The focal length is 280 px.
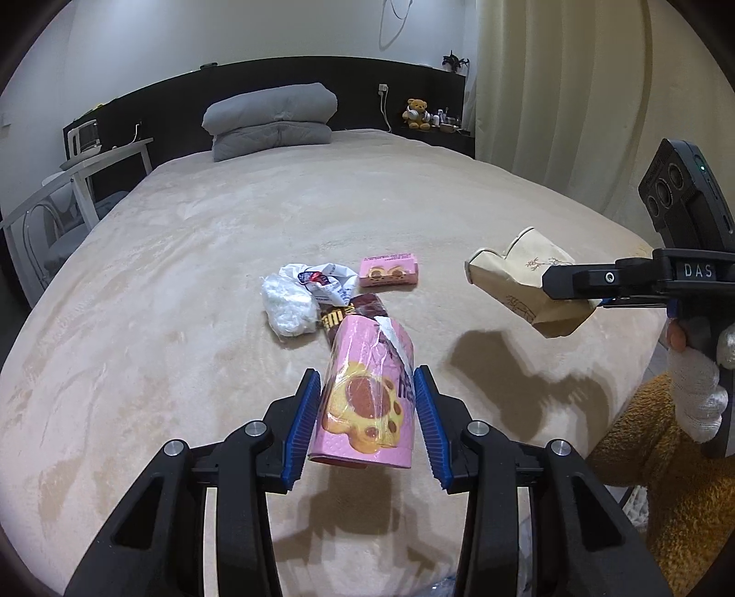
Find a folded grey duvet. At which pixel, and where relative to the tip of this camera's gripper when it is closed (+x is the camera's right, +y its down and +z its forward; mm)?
(271, 119), offset (-471, -936, 964)

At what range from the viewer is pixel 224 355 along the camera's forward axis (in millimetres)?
220

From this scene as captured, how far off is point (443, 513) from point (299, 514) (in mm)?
94

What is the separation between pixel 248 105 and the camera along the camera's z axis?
39.97 inches

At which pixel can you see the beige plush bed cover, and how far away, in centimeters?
(183, 275), 31.1 centimeters

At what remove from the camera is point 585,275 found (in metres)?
0.117

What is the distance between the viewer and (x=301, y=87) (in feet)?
3.675

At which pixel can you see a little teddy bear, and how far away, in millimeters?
(415, 112), 1700 millimeters

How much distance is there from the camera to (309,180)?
2.052 ft

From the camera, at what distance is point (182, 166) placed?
41.45 inches

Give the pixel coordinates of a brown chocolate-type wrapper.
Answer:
[349,312]

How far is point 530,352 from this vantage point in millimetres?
236

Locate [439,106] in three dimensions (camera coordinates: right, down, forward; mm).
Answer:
(563, -1601, 1809)

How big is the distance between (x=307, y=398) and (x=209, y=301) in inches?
9.45

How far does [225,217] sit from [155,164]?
1.530 m

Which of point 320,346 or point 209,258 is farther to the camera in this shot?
point 209,258

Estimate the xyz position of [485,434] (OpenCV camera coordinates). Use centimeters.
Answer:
(3.4, 3.7, 7.2)

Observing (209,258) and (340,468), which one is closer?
(340,468)

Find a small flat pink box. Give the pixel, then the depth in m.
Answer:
(389, 271), 0.299 m

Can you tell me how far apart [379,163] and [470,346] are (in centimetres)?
75.0

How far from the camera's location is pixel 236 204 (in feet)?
1.656

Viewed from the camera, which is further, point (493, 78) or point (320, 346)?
point (493, 78)

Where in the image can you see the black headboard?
(161, 105)
